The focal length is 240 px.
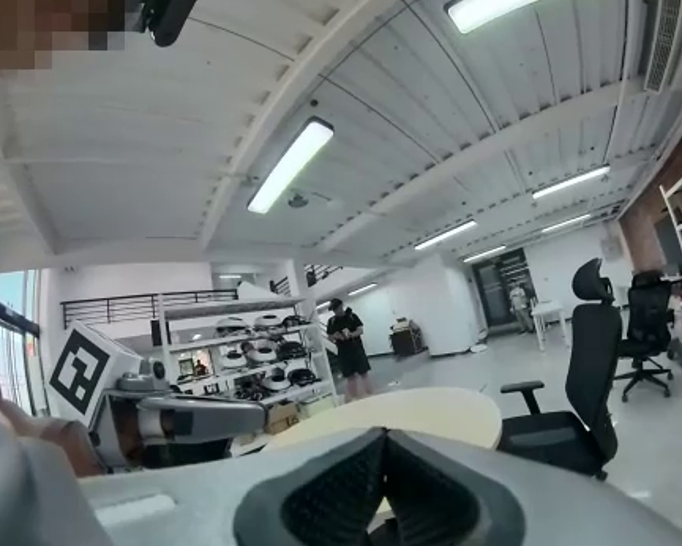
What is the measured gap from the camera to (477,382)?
2.73 meters

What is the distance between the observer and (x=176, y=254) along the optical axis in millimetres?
2852

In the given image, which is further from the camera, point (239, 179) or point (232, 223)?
point (232, 223)

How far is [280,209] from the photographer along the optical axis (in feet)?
9.51

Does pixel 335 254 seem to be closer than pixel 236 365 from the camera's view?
No

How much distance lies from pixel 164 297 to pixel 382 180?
7223 mm

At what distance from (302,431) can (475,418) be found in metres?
0.74

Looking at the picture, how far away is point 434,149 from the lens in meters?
2.25

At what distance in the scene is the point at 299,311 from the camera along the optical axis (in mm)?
3578

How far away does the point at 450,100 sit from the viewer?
1666mm

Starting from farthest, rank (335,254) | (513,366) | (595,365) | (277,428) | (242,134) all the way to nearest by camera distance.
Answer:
(335,254) → (513,366) → (277,428) → (242,134) → (595,365)

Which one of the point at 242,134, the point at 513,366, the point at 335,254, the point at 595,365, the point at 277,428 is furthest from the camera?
the point at 335,254

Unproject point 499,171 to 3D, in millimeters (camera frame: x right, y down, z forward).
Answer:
(2010, -1429, 2655)

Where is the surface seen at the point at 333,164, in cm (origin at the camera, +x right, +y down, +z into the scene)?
(-9.1, -107.0, 233.9)

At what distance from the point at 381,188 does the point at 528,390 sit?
2.60m

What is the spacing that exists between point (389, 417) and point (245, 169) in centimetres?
201.3

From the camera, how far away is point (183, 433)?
0.481 ft

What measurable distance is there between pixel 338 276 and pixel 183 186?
3713 millimetres

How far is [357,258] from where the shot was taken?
15.415 feet

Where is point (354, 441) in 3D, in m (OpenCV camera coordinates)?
(0.003, 0.067, 0.082)

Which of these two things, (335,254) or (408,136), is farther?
(335,254)

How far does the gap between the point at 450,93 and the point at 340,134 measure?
0.97 metres

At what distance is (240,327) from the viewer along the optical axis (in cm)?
260.0
